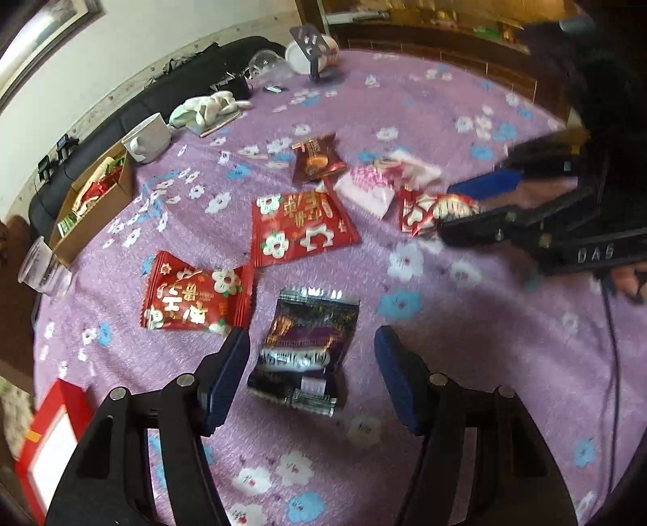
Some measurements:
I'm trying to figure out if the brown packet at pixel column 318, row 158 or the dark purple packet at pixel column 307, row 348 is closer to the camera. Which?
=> The dark purple packet
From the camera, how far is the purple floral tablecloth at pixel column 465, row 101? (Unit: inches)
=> 9.3 inches
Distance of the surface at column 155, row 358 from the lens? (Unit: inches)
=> 5.4 inches
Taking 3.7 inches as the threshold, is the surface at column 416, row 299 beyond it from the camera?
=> Yep
